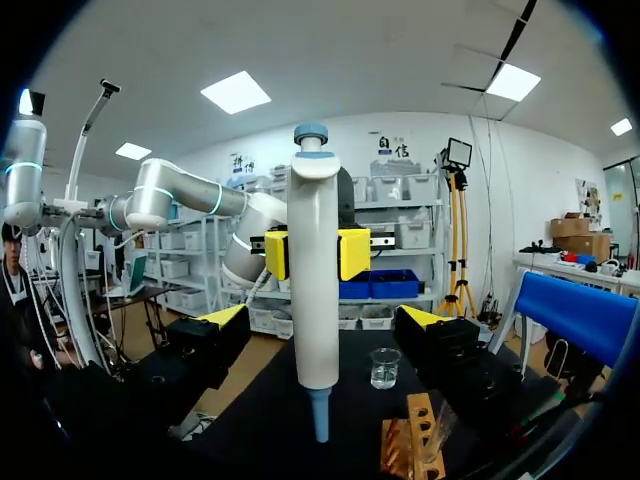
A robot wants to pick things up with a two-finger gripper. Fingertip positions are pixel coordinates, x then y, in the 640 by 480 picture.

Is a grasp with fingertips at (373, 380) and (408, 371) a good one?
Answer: No

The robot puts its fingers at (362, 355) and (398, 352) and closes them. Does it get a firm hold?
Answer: No

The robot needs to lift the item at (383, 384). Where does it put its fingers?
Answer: [[364, 364], [404, 365]]

